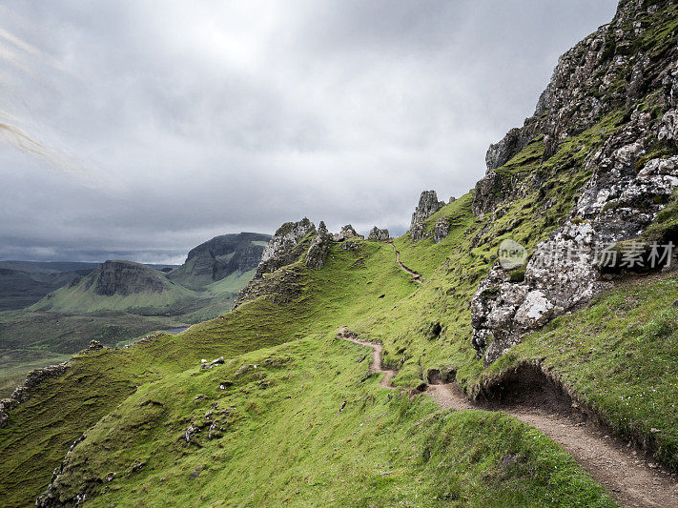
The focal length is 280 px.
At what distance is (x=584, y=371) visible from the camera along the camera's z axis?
18015mm

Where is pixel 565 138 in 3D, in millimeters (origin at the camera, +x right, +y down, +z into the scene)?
(61091, -31289, 79174)

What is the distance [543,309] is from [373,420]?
2118 cm

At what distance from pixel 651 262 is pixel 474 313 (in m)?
14.7

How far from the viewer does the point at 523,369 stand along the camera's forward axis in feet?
73.8

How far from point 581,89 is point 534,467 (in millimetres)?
103703

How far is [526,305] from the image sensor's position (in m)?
27.1

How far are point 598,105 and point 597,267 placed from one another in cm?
7440

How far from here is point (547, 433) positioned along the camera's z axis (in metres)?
16.5

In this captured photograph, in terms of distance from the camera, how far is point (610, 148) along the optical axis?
112 feet

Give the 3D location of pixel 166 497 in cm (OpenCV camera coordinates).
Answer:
(-2985, 4209, 4771)

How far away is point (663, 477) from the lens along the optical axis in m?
12.2

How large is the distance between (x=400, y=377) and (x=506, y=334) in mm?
16683

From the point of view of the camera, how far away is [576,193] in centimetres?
4319

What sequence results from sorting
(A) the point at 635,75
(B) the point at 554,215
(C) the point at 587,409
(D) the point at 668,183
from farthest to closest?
1. (A) the point at 635,75
2. (B) the point at 554,215
3. (D) the point at 668,183
4. (C) the point at 587,409

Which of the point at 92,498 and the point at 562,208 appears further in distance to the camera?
the point at 92,498

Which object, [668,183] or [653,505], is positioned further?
[668,183]

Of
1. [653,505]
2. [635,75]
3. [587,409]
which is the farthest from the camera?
[635,75]

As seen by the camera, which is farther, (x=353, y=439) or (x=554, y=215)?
(x=554, y=215)

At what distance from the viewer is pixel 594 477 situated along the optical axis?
12915mm

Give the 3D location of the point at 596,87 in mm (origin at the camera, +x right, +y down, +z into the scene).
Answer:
(66733, -43381, 76200)

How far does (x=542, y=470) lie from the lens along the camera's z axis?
45.9ft

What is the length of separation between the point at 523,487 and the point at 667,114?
3784 centimetres
